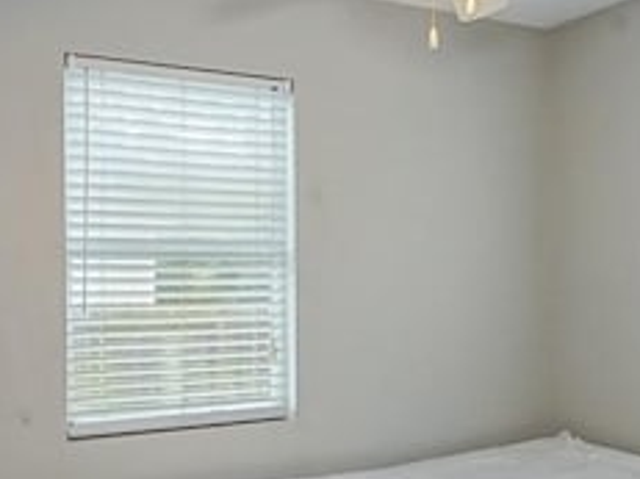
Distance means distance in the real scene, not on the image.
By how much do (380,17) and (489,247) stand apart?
115cm

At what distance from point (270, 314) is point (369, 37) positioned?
1258mm

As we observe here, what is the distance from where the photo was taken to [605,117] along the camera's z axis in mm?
3884

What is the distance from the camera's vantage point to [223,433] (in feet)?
10.8

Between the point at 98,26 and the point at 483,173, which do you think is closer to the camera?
the point at 98,26

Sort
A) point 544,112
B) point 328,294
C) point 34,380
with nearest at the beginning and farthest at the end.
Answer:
point 34,380 → point 328,294 → point 544,112

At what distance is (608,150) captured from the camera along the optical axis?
386cm

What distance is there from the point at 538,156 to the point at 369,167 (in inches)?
38.6

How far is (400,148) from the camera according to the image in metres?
3.76

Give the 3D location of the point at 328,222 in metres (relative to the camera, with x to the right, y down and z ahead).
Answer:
(0.04, -0.06, 3.56)

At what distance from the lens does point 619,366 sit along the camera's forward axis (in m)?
3.77

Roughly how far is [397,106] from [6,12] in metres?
1.63

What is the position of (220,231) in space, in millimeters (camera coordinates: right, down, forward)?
(-388, -28, 3355)

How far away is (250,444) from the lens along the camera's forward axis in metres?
3.35

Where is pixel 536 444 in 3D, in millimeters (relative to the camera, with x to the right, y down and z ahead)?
(949, 902, 3712)

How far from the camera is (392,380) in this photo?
368cm

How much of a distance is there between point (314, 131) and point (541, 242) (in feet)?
4.38

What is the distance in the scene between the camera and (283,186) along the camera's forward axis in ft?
11.5

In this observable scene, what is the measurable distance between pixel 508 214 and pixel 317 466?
4.93 ft

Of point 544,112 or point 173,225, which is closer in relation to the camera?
point 173,225

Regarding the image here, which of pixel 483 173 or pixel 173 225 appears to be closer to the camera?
pixel 173 225

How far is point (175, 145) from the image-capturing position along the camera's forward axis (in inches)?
129

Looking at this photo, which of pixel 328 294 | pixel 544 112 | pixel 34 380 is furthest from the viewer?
pixel 544 112
